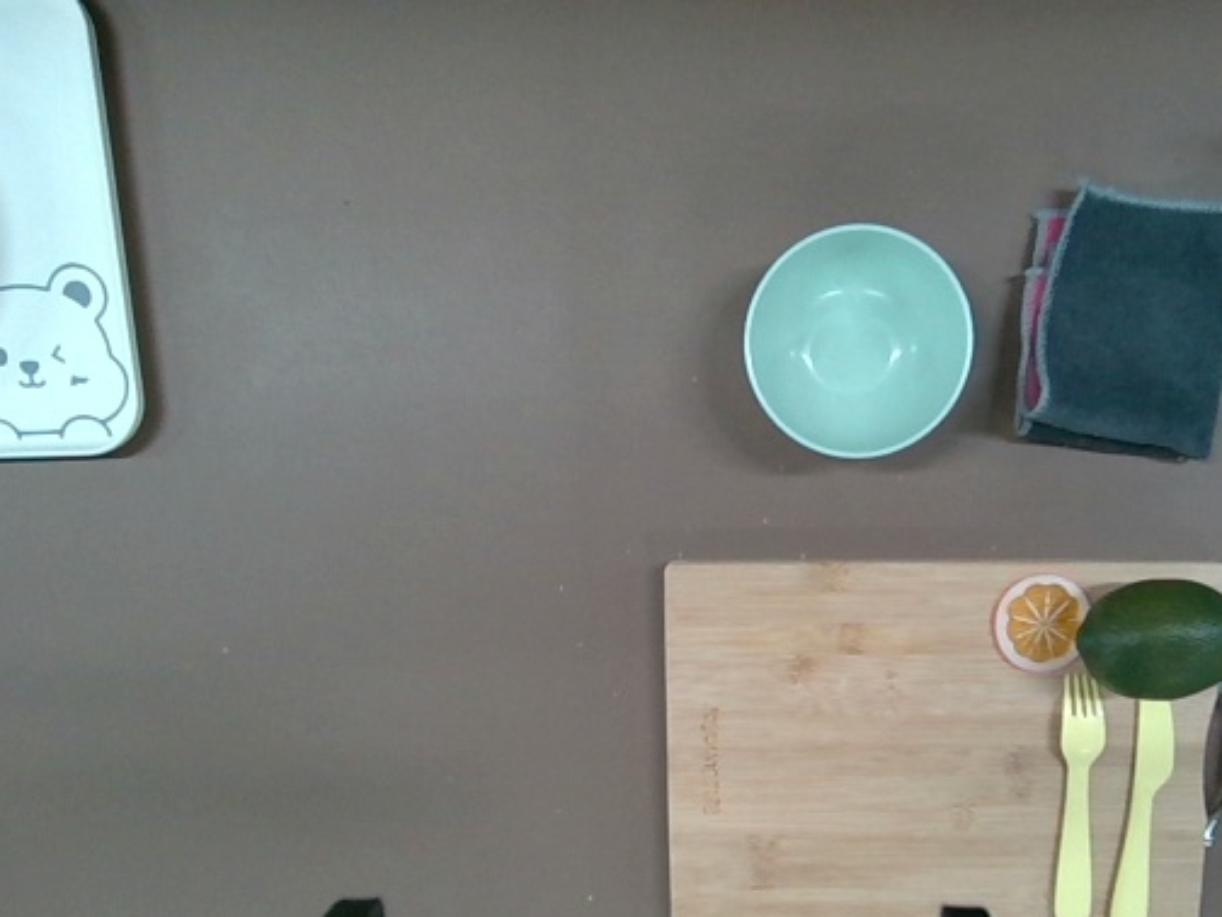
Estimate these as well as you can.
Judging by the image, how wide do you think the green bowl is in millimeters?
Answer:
120
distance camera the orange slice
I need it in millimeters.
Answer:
547
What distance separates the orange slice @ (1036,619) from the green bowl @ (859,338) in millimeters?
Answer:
192
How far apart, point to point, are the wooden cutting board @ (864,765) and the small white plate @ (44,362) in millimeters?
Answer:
550
